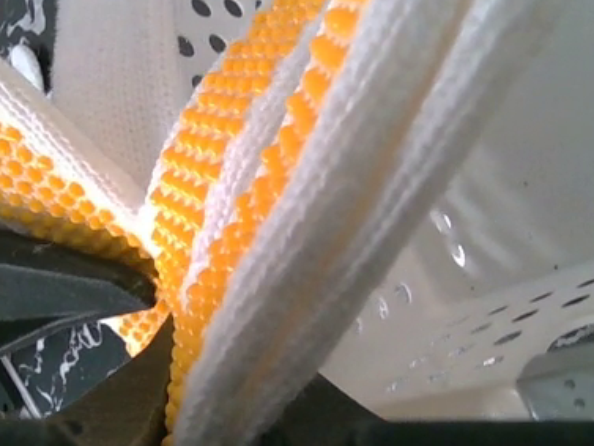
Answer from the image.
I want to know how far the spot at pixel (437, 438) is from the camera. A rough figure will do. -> 3 cm
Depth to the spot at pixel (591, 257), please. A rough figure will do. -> 20 cm
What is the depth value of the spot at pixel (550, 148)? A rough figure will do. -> 20 cm
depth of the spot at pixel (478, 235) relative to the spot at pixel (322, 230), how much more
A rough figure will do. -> 16 cm
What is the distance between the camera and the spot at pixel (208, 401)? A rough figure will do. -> 7 cm
